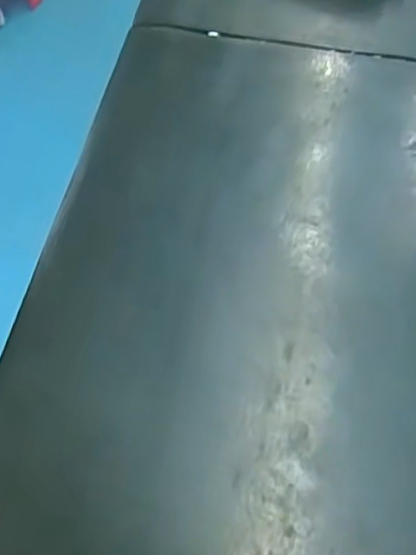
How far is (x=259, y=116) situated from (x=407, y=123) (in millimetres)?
49

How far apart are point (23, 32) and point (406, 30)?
1.229 metres

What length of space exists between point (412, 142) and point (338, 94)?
0.034 meters

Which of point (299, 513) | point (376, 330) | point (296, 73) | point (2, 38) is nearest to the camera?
point (299, 513)

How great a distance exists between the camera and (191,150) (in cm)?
20.9

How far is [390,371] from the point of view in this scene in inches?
6.93

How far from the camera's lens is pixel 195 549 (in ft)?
0.511

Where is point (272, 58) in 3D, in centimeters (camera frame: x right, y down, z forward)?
(2.3, -8.1, 23.3)

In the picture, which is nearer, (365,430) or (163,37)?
(365,430)

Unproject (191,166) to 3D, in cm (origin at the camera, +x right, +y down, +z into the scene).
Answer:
(-0.5, -3.6, 20.7)

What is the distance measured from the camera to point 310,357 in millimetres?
178

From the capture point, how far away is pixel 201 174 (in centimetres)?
20.6

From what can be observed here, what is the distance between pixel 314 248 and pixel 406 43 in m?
0.099

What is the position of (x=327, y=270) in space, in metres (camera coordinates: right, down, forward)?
(0.035, -0.002, 0.191)

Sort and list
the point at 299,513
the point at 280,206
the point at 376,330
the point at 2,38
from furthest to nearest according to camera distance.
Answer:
the point at 2,38 > the point at 280,206 > the point at 376,330 > the point at 299,513

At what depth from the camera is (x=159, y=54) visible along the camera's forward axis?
0.230 meters

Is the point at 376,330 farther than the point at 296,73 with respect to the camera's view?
No

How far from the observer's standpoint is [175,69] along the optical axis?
226 millimetres

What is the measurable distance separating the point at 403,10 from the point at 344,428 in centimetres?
17.0

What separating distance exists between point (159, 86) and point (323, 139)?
0.060 m

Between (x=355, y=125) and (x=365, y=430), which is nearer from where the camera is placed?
(x=365, y=430)

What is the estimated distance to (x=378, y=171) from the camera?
0.667ft

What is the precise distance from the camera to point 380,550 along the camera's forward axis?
15.6cm
